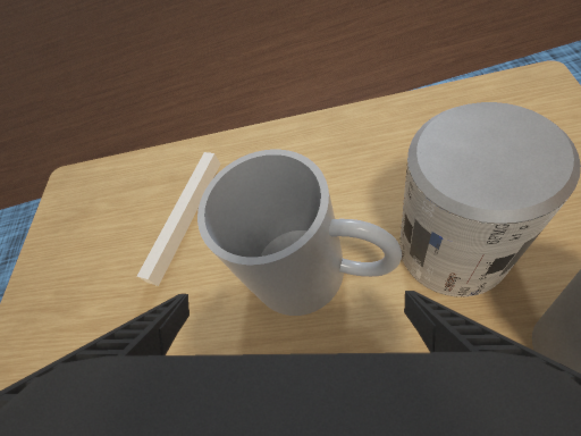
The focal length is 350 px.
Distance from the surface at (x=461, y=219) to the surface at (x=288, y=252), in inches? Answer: 3
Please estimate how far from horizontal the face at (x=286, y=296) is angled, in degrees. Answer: 89
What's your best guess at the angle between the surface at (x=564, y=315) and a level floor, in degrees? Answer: 84
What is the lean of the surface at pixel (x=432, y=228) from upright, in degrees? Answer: 0
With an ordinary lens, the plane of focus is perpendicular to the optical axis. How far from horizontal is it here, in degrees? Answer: 33
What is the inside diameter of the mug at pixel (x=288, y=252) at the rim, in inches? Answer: 3
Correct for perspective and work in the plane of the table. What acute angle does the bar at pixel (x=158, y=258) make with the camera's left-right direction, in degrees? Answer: 71
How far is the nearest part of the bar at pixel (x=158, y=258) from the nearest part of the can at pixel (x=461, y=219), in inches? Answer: 7
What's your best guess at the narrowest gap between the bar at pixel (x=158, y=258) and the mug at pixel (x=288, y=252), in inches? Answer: 3
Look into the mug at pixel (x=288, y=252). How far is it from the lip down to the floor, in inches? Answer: 4
